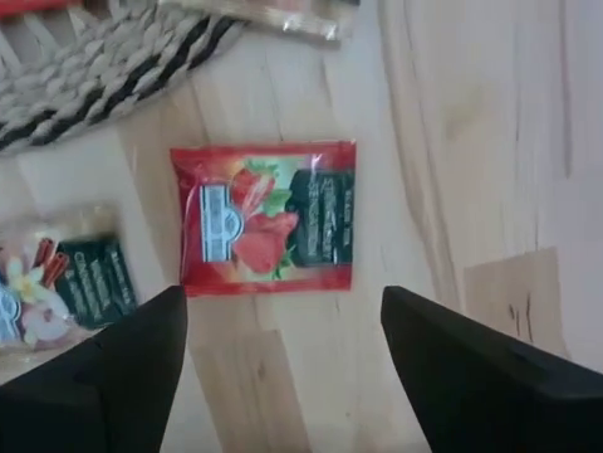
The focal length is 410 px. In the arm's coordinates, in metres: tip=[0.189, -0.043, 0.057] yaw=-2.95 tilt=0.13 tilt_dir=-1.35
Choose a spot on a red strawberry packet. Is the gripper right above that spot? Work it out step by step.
Red strawberry packet: pixel (265, 194)
Where the gripper would land: (273, 242)
Error right in the image ≈ -0.003 m
Error up in the image ≈ 0.019 m
Image right, in the arm's axes = (cos(yaw), sin(yaw)) = (cos(-2.95), sin(-2.95)) = (-0.982, -0.190)
Image up, in the arm's axes = (-sin(yaw), cos(yaw)) = (0.190, -0.982)
Move = error right × image right + error up × image up = -0.003 × (-0.982, -0.190) + 0.019 × (0.190, -0.982) = (0.007, -0.018) m
Target = tip + move = (0.189, -0.043) + (0.007, -0.018) = (0.196, -0.061) m
Length of the move = √(0.007² + (-0.018)²) = 0.019 m
Lined up (within 0.02 m)? 0.019 < 0.02, so yes
